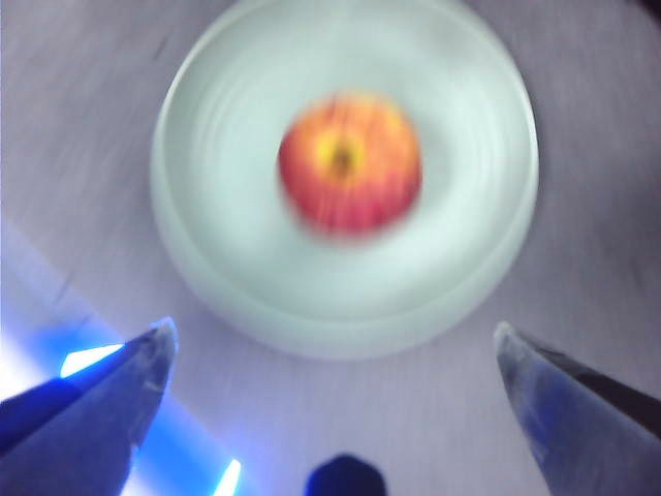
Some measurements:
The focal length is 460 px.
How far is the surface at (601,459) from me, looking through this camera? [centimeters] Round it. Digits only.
7
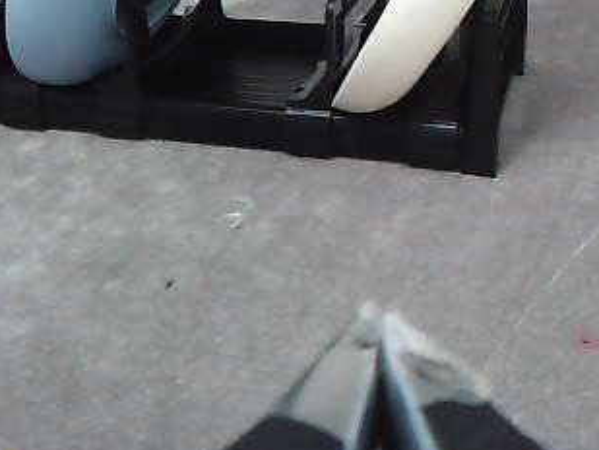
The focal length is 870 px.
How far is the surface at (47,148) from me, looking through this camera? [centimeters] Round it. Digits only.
45
